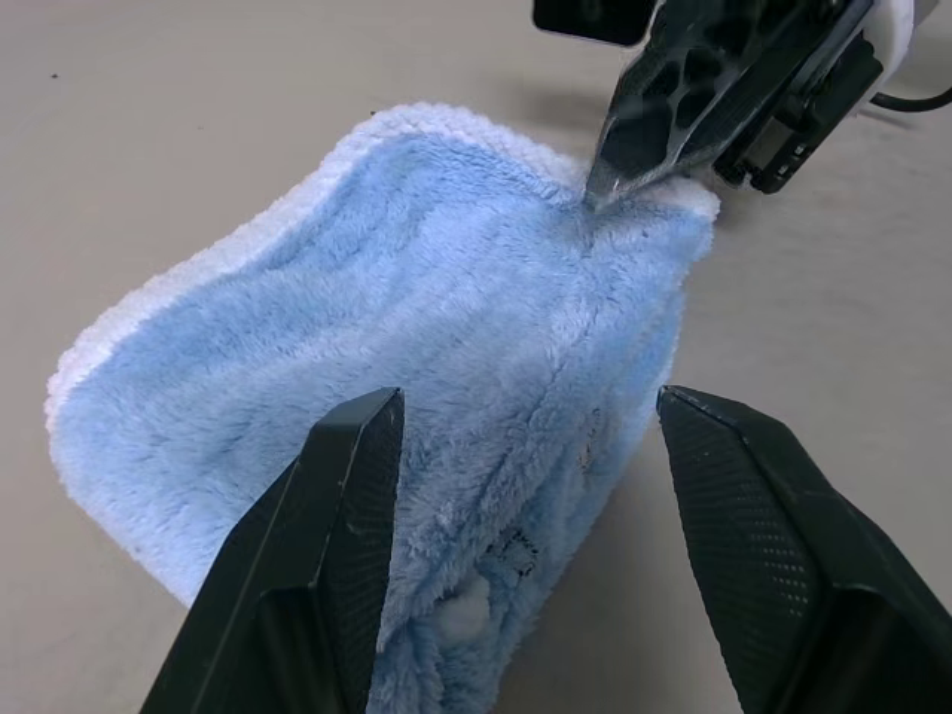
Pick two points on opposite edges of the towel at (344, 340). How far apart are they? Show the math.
Real span ≈ 12.3 cm
Edge pixels: (196, 256), (610, 492)
Apparent span = √((610 − 196)² + (492 − 256)²) = 477 px
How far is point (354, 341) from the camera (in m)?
0.150
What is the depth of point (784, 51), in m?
0.131
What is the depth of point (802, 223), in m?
0.219
